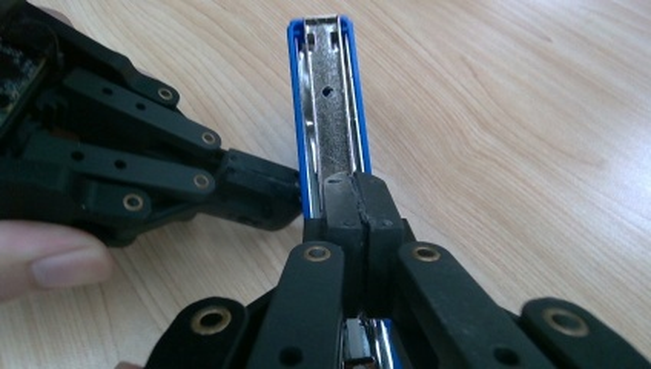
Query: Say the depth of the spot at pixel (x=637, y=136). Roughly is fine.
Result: about 18 cm
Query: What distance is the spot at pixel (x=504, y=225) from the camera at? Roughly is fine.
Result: about 15 cm
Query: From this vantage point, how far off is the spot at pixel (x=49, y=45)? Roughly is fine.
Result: about 9 cm
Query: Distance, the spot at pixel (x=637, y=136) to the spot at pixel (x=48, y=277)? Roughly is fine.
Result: about 26 cm
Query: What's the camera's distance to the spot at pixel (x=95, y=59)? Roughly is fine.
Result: about 10 cm
